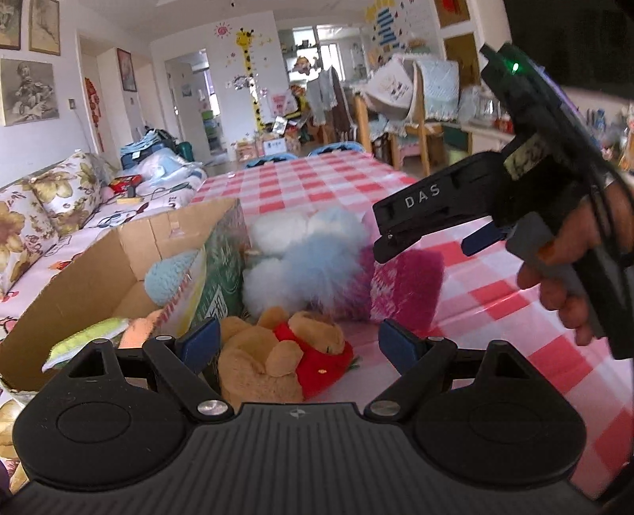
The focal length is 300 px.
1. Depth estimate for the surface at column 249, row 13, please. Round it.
311 centimeters
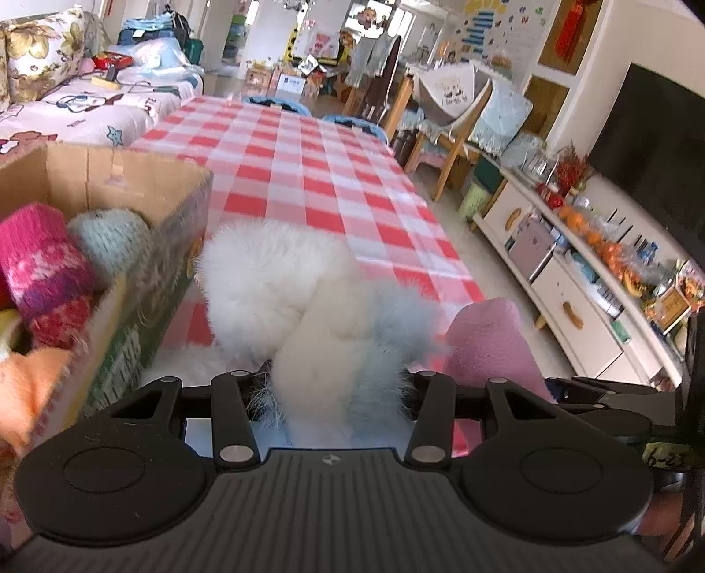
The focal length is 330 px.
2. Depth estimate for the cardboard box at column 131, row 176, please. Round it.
24 centimeters
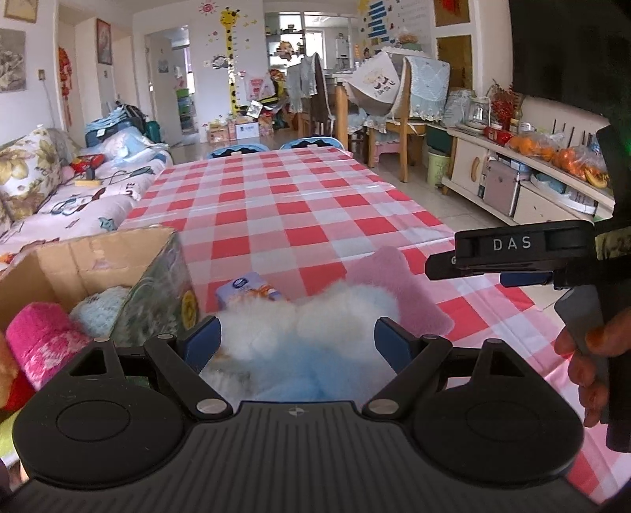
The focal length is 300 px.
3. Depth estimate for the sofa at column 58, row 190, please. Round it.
109 centimeters
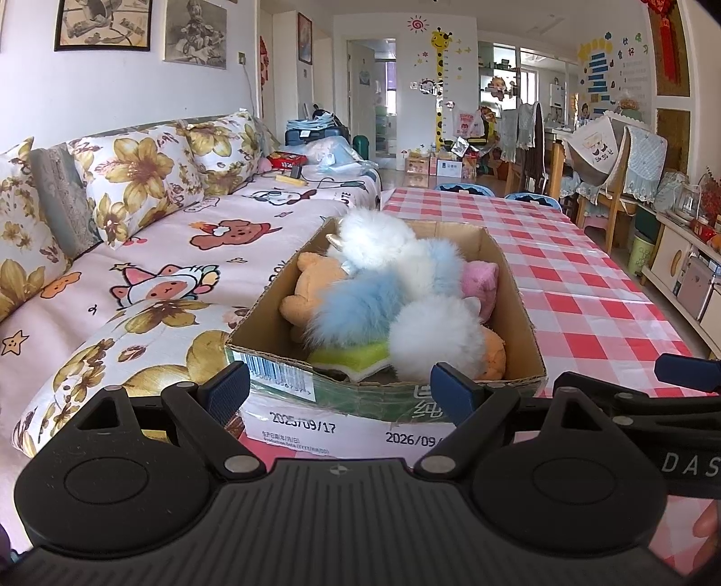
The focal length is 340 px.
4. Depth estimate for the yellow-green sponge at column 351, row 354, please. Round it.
23 centimeters
